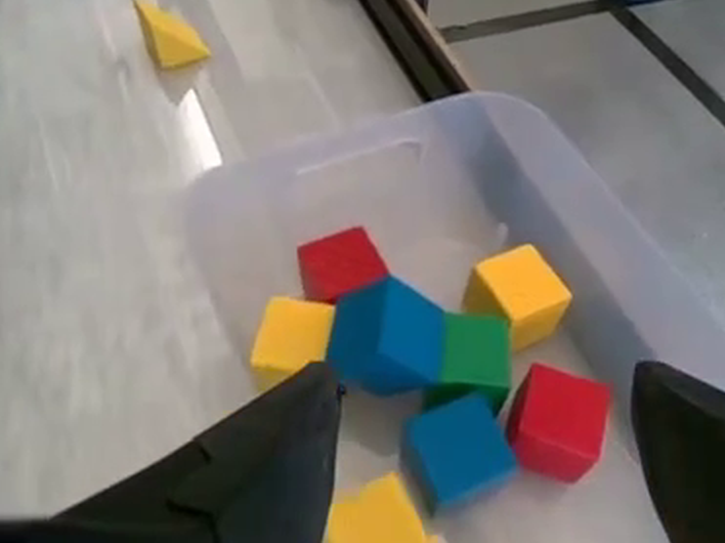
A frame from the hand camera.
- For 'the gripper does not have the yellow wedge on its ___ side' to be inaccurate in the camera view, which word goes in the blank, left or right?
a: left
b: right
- a
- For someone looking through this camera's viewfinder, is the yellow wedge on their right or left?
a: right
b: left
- b
